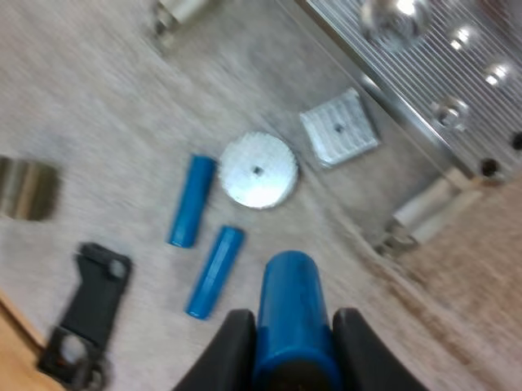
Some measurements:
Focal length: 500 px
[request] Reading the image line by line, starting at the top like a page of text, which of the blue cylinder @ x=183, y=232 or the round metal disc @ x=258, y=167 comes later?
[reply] the blue cylinder
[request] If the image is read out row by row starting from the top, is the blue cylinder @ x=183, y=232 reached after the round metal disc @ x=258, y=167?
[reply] yes
